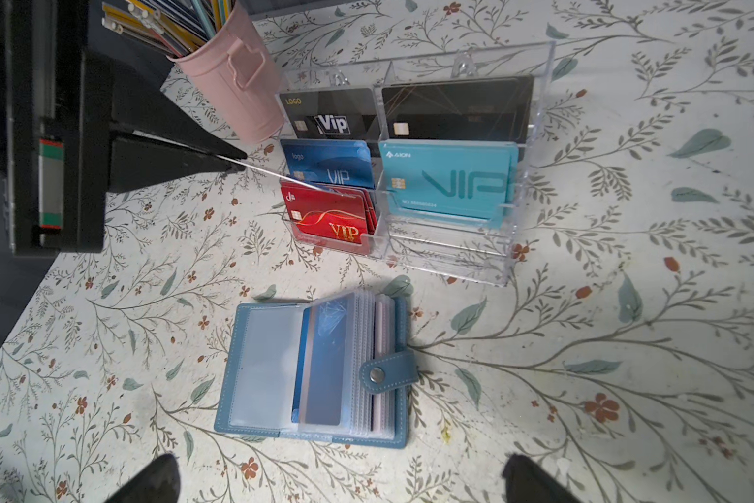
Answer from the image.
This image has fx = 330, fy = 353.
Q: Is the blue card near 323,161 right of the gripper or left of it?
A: Left for the blue card near 323,161.
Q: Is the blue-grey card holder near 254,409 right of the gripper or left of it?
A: Left for the blue-grey card holder.
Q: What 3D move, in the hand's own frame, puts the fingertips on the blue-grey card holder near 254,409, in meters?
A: Shift 0.070 metres left, 0.118 metres down and 0.136 metres forward.
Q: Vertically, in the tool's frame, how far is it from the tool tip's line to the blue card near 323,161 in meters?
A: Around 0.049 metres up, I think.
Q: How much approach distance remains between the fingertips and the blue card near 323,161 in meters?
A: That'd be 0.227 metres.
